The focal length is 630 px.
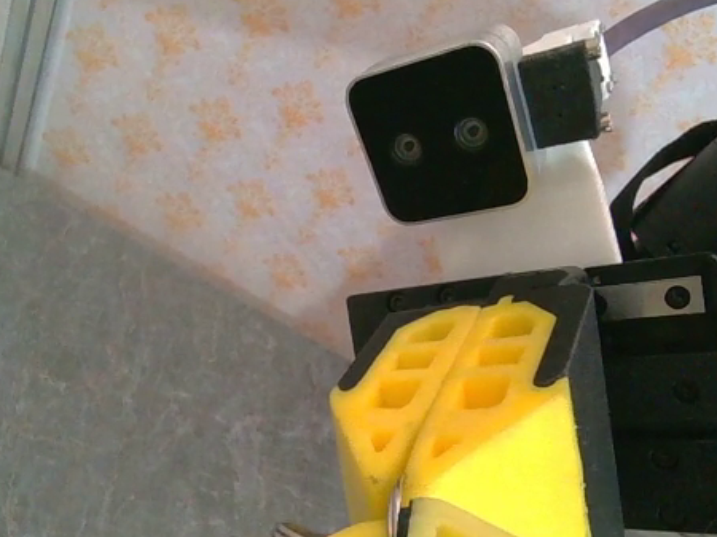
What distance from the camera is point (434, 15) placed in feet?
1.94

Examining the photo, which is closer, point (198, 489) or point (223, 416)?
point (198, 489)

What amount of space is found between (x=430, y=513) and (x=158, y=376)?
0.54 m

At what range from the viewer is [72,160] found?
74.5 cm

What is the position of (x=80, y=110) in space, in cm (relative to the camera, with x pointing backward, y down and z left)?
(-71.3, -17.2, 30.4)

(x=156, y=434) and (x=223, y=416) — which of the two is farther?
(x=223, y=416)

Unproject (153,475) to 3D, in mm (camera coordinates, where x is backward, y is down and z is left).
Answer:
(-508, 168, 166)

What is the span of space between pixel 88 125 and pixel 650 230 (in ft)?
2.17

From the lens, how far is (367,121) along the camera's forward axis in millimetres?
170

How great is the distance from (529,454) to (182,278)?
0.65m

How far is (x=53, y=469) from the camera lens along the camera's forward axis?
47.3cm

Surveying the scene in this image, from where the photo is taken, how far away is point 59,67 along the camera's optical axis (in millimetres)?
694

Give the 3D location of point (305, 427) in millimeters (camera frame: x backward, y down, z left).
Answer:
(-625, 160, 53)

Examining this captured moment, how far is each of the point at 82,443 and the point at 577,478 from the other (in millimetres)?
482

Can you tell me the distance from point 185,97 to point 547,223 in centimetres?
58.7

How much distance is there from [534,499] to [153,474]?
18.47 inches

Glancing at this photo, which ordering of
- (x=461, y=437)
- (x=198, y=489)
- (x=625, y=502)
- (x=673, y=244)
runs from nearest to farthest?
(x=461, y=437) → (x=625, y=502) → (x=673, y=244) → (x=198, y=489)

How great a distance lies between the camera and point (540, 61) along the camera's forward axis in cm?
15.1

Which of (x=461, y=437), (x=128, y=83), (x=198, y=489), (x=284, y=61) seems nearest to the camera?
(x=461, y=437)

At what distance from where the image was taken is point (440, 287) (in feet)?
0.57

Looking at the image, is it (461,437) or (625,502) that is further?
(625,502)

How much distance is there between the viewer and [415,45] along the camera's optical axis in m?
0.61

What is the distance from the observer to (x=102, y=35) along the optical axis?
66.7 centimetres
